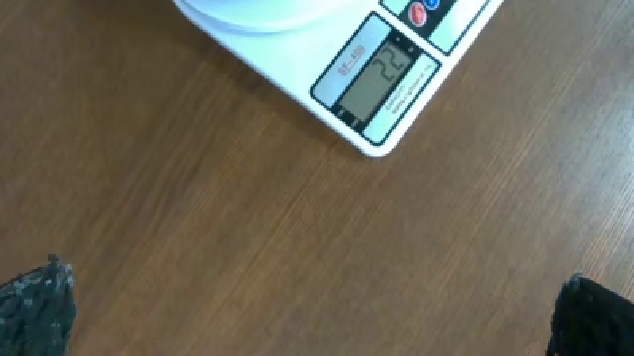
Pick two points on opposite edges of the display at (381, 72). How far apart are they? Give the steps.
True span ≈ 5.1 cm
Edge pixels: (351, 113), (399, 50)
Apparent span = sqrt((399 - 351)^2 + (113 - 50)^2) = 79 px
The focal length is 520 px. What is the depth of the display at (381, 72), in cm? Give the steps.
Distance from the camera = focal length * true span / apparent span = 520 * 5.1 / 79 = 33.6 cm
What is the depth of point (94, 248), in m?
0.32
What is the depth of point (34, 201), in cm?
33.1
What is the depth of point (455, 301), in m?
0.31
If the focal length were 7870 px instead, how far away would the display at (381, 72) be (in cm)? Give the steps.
Distance from the camera = focal length * true span / apparent span = 7870 * 5.1 / 79 = 508.1 cm
